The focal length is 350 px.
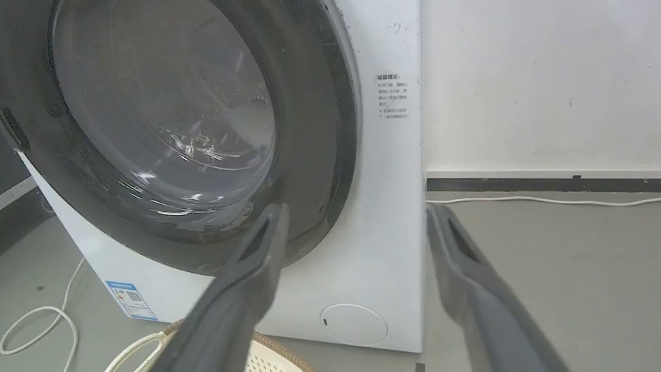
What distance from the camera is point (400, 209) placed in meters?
0.42

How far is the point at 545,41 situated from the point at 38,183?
1015mm

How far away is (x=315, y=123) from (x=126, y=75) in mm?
288

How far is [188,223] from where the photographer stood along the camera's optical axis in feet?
1.56

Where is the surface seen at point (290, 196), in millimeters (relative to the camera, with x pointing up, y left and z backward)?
(-12, 46, -397)

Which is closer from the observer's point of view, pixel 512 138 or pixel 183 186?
pixel 183 186

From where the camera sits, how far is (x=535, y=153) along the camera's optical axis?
0.88 m

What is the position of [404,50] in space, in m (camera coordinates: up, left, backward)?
(0.127, -0.069, -0.326)

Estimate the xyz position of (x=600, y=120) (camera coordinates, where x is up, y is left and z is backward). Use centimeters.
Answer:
(15.9, -65.0, -80.4)

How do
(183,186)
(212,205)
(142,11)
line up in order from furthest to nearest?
(183,186), (212,205), (142,11)

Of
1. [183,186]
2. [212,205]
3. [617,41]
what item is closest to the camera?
[212,205]

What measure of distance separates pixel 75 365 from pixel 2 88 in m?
0.56

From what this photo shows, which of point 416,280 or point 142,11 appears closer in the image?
point 142,11

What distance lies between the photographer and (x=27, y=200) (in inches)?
48.78

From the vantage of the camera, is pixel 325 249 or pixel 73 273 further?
pixel 73 273

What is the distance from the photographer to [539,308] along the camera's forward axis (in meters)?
0.64

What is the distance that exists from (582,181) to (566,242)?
21.6cm

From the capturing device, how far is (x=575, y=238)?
77.7 centimetres

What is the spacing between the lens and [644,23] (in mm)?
687

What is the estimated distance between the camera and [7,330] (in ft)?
2.68

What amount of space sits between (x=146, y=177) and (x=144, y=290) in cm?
26.3

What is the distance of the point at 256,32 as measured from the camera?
1.066 feet

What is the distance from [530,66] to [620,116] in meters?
0.26
